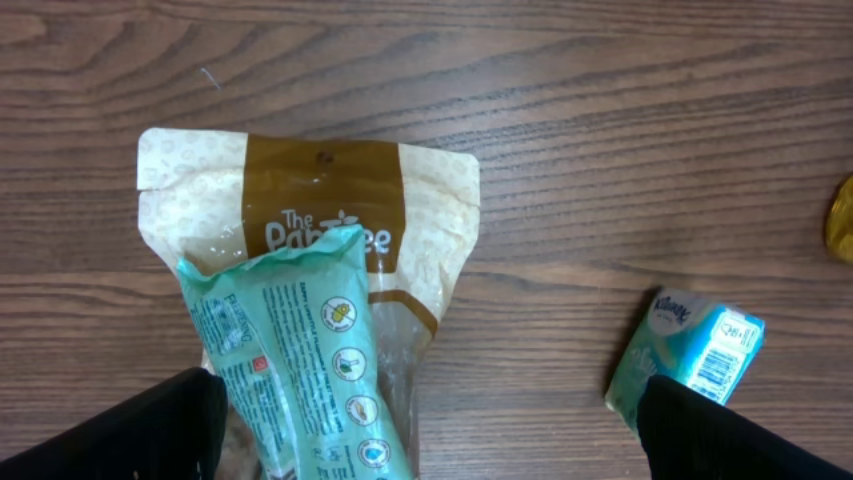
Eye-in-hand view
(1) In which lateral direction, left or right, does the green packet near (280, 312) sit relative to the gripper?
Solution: left
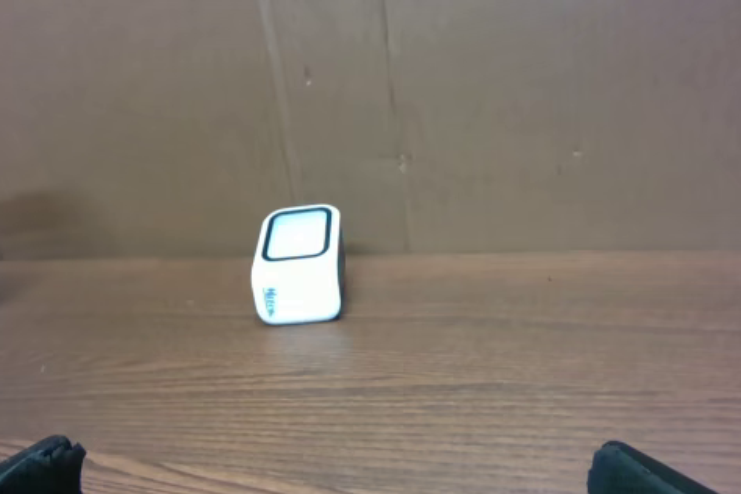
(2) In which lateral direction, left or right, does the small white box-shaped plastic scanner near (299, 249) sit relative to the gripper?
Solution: left
